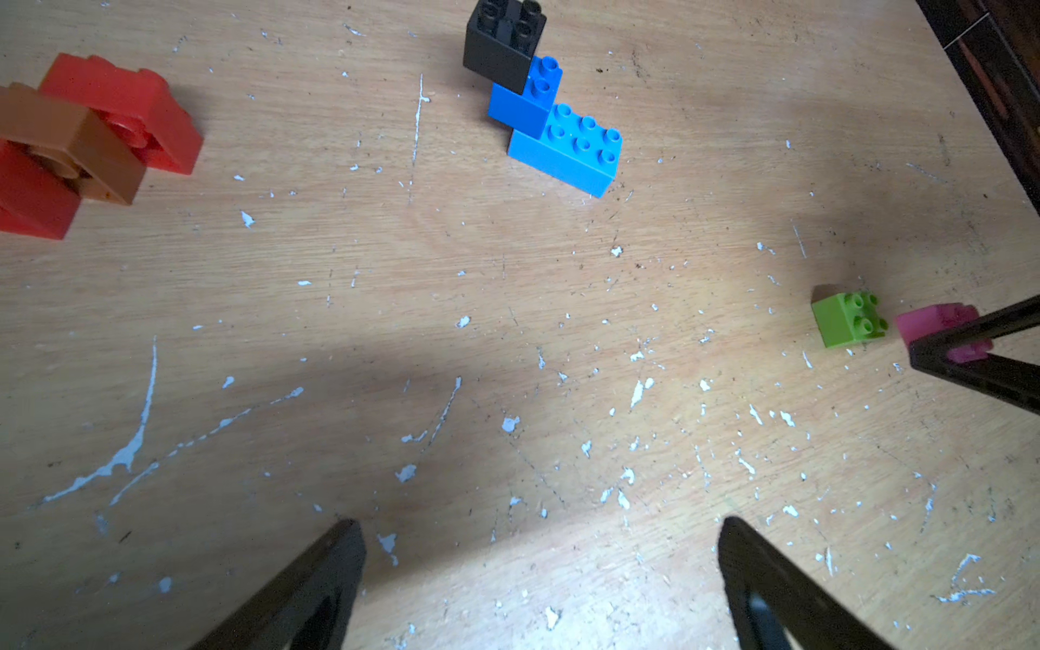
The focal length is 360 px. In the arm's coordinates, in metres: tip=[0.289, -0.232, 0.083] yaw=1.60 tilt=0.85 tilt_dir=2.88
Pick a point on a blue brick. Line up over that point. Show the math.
Blue brick: pixel (576, 152)
Going straight down, the gripper lands at: (479, 506)
Error right in the image ≈ 0.043 m
Error up in the image ≈ 0.175 m
Image right, in the arm's axes = (cos(yaw), sin(yaw)) = (cos(1.60), sin(1.60)) = (-0.029, 1.000)
Image up, in the arm's axes = (-sin(yaw), cos(yaw)) = (-1.000, -0.029)
Move = error right · image right + error up · image up = 0.043 · (-0.029, 1.000) + 0.175 · (-1.000, -0.029) = (-0.176, 0.038) m
New position = tip + move = (0.289, -0.232) + (-0.176, 0.038) = (0.113, -0.194) m
Distance to move = √((-0.176)² + 0.038²) = 0.180 m
Lined up already (within 0.02 m)? 0.180 ≥ 0.02, so no
